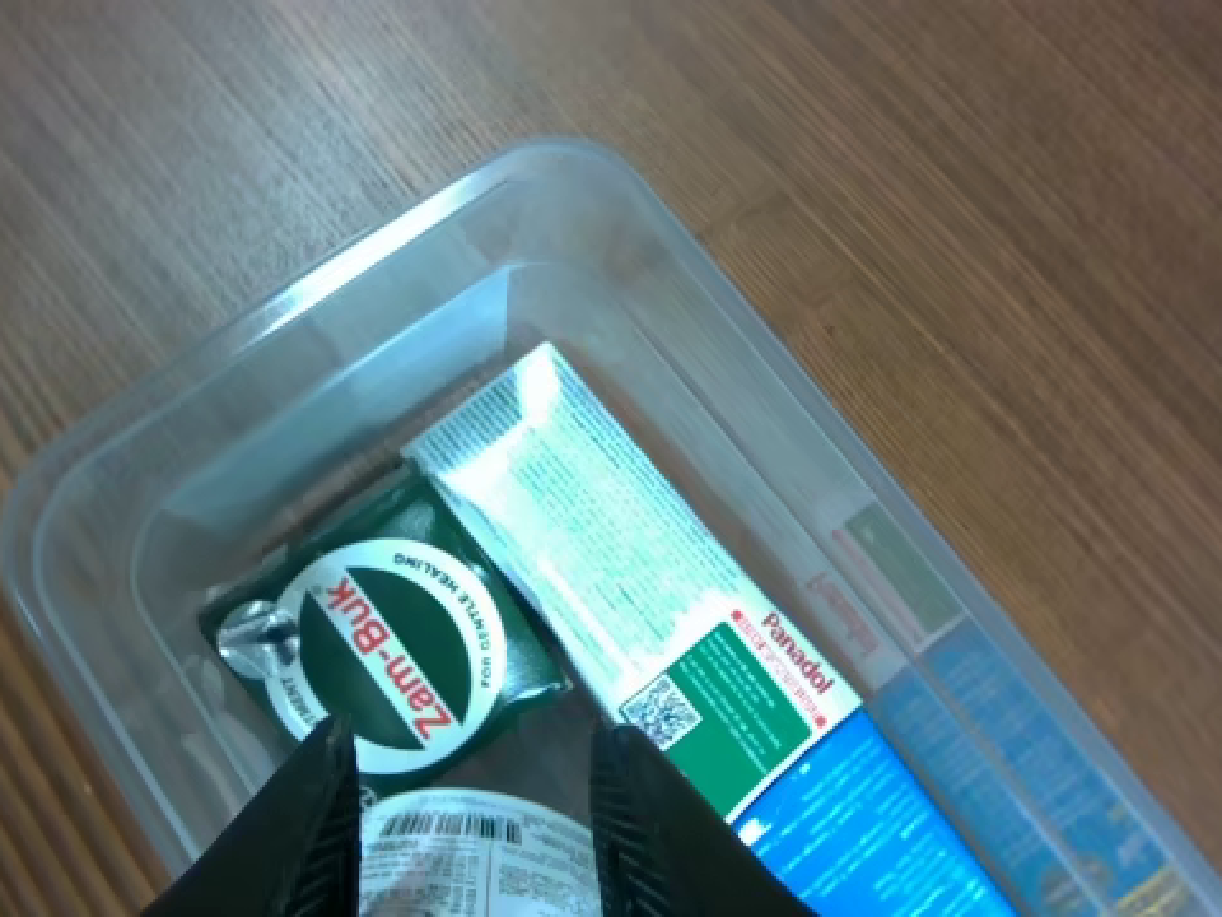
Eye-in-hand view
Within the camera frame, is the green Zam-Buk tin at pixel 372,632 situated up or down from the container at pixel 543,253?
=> Down.
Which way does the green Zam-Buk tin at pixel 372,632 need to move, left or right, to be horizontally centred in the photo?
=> Right.
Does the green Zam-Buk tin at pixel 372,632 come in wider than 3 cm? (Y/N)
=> Y.
